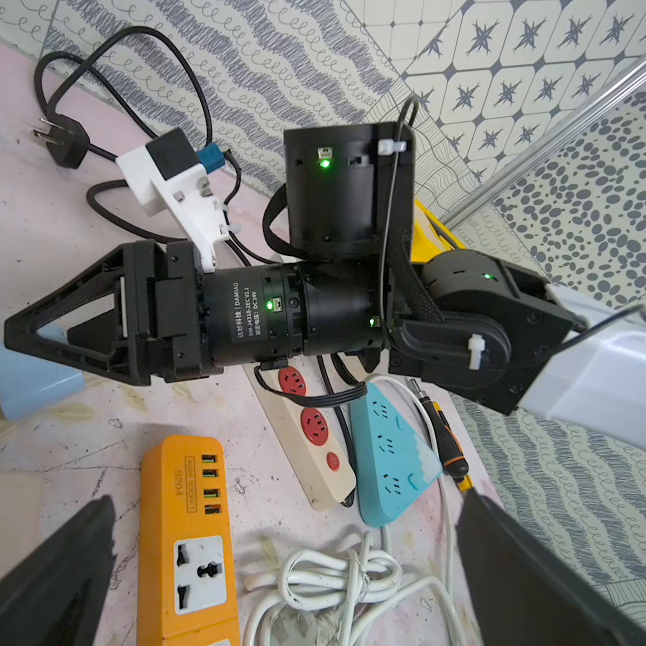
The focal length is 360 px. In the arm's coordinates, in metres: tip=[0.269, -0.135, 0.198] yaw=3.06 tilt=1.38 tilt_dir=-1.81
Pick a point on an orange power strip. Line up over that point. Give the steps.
Orange power strip: at (188, 531)
Going straight down, the gripper lands at: (65, 638)
Offset right in the picture ~ 0.042 m
Offset up in the picture ~ 0.050 m
Picture right, in the arm's axes = (cos(yaw), sin(yaw)) = (cos(3.06), sin(3.06)) = (-0.997, 0.082)
Picture up, in the arm's axes = (-sin(yaw), cos(yaw)) = (-0.082, -0.997)
Move = offset right * picture right + offset up * picture up = 0.042 * (-0.997, 0.082) + 0.050 * (-0.082, -0.997) = (-0.046, -0.046) m
Target = tip + move = (0.269, -0.135) + (-0.046, -0.046) = (0.223, -0.181) m
Distance to move = sqrt((-0.046)**2 + (-0.046)**2) = 0.065 m
Lined up before the move (within 0.02 m)? 0.065 >= 0.02, so no
